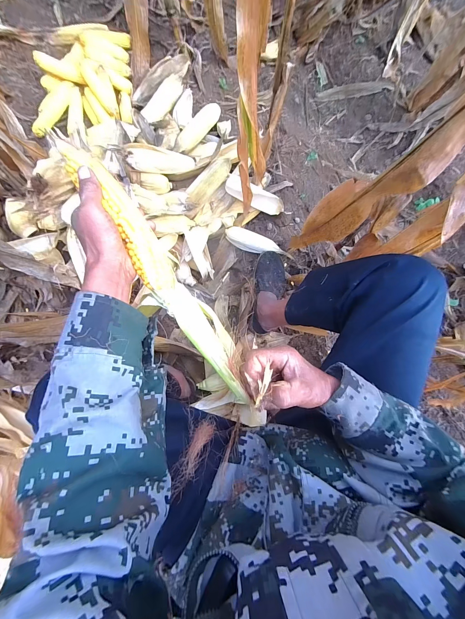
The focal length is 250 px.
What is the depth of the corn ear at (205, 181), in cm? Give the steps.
Edges: (228, 157), (188, 205)
Physical size ≈ 19.8 cm
Size in the image = √((228 - 188)² + (205 - 157)²) = 62 px
Distance = focal length · physical size / size in the image = 250 · 19.8 / 62 = 79.8 cm
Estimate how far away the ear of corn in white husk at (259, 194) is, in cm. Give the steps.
Edges: (226, 180), (283, 211)
Physical size ≈ 21.5 cm
Size in the image = √((283 - 226)² + (211 - 180)²) = 65 px
Distance = focal length · physical size / size in the image = 250 · 21.5 / 65 = 82.7 cm
